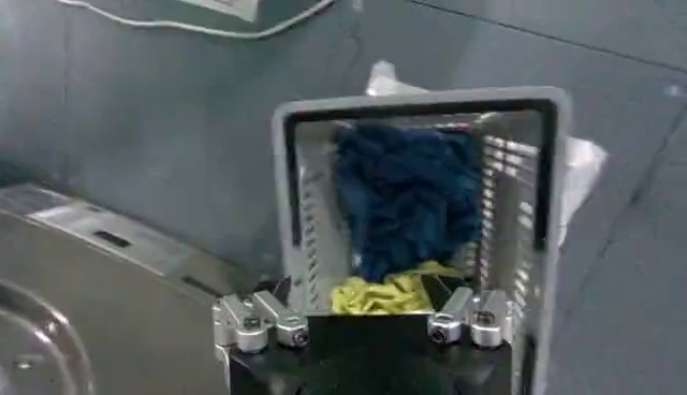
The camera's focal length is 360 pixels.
Estimate the camera's range to point (272, 184). (Unit: cm) Answer in a sentence.
Answer: Relative to the camera, point (272, 184) sits at a depth of 54.6 cm.
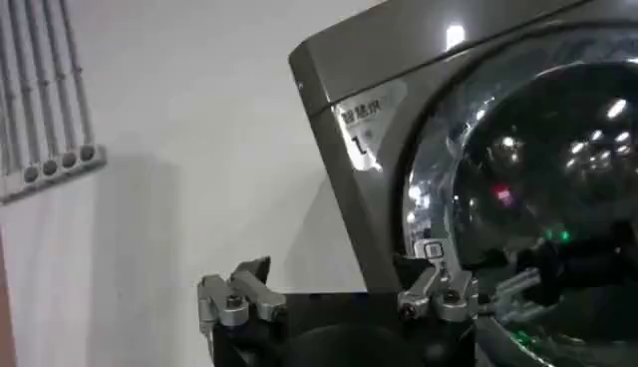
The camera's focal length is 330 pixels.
Estimate the camera's range to point (38, 153). (Unit: cm) Answer in a sentence.
Answer: Relative to the camera, point (38, 153) sits at a depth of 130.7 cm.
